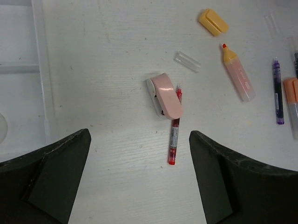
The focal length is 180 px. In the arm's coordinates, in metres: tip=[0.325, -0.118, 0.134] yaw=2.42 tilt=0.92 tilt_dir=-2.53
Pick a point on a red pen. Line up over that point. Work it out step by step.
Red pen: at (174, 135)
Where the gripper would land: (119, 125)
Gap right in the image ≈ 0.082 m
Gap up in the image ≈ -0.016 m
Image right, in the arm's axes = (cos(yaw), sin(yaw)) = (cos(2.42), sin(2.42)) = (-0.751, 0.661)
Image up, in the arm's axes = (-sin(yaw), cos(yaw)) = (-0.661, -0.751)
Move = gap right · image right + gap up · image up = 0.082 · (-0.751, 0.661) + (-0.016) · (-0.661, -0.751) = (-0.051, 0.066) m
New position = tip + move = (0.325, -0.118) + (-0.051, 0.066) = (0.274, -0.052) m
Distance to move = √((-0.051)² + 0.066²) = 0.083 m
Lined up to begin with (within 0.02 m)? 0.083 ≥ 0.02, so no
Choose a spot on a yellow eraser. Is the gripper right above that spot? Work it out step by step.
Yellow eraser: at (213, 22)
Where the gripper would land: (119, 125)
Gap right in the image ≈ 0.139 m
Gap up in the image ≈ 0.156 m
Image right, in the arm's axes = (cos(yaw), sin(yaw)) = (cos(2.42), sin(2.42)) = (-0.751, 0.661)
Image up, in the arm's axes = (-sin(yaw), cos(yaw)) = (-0.661, -0.751)
Move = gap right · image right + gap up · image up = 0.139 · (-0.751, 0.661) + 0.156 · (-0.661, -0.751) = (-0.208, -0.025) m
New position = tip + move = (0.325, -0.118) + (-0.208, -0.025) = (0.117, -0.143) m
Distance to move = √((-0.208)² + (-0.025)²) = 0.209 m
Lined up (within 0.02 m)? 0.209 ≥ 0.02, so no
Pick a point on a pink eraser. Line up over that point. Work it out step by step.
Pink eraser: at (167, 96)
Where the gripper would land: (119, 125)
Gap right in the image ≈ 0.057 m
Gap up in the image ≈ 0.040 m
Image right, in the arm's axes = (cos(yaw), sin(yaw)) = (cos(2.42), sin(2.42)) = (-0.751, 0.661)
Image up, in the arm's axes = (-sin(yaw), cos(yaw)) = (-0.661, -0.751)
Move = gap right · image right + gap up · image up = 0.057 · (-0.751, 0.661) + 0.040 · (-0.661, -0.751) = (-0.069, 0.008) m
New position = tip + move = (0.325, -0.118) + (-0.069, 0.008) = (0.256, -0.110) m
Distance to move = √((-0.069)² + 0.008²) = 0.069 m
Lined up to begin with (within 0.02 m)? 0.069 ≥ 0.02, so no
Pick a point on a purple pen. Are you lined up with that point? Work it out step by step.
Purple pen: at (277, 90)
Where the gripper would land: (119, 125)
Gap right in the image ≈ 0.282 m
Gap up in the image ≈ 0.058 m
Image right, in the arm's axes = (cos(yaw), sin(yaw)) = (cos(2.42), sin(2.42)) = (-0.751, 0.661)
Image up, in the arm's axes = (-sin(yaw), cos(yaw)) = (-0.661, -0.751)
Move = gap right · image right + gap up · image up = 0.282 · (-0.751, 0.661) + 0.058 · (-0.661, -0.751) = (-0.250, 0.143) m
New position = tip + move = (0.325, -0.118) + (-0.250, 0.143) = (0.075, 0.025) m
Distance to move = √((-0.250)² + 0.143²) = 0.288 m
Lined up (within 0.02 m)? 0.288 ≥ 0.02, so no
